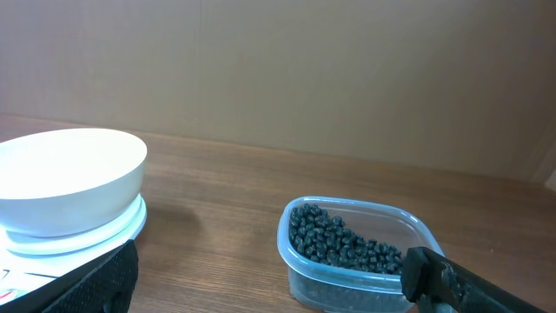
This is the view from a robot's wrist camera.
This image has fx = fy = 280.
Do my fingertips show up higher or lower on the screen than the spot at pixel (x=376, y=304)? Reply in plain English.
The fingertips are higher in the picture.
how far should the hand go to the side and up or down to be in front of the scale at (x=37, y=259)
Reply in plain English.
Jog 23.7 cm left and 13.8 cm down.
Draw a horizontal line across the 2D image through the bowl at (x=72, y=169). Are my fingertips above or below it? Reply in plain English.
The fingertips appear below the bowl at (x=72, y=169) in the 2D image.
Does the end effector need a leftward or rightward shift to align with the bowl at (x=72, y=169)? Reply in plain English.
For the bowl at (x=72, y=169), it's left.
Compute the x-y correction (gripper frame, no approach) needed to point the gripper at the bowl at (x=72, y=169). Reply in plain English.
It's 27.1 cm left and 10.0 cm down.
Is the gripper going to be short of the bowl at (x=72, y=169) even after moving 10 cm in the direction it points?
Yes.
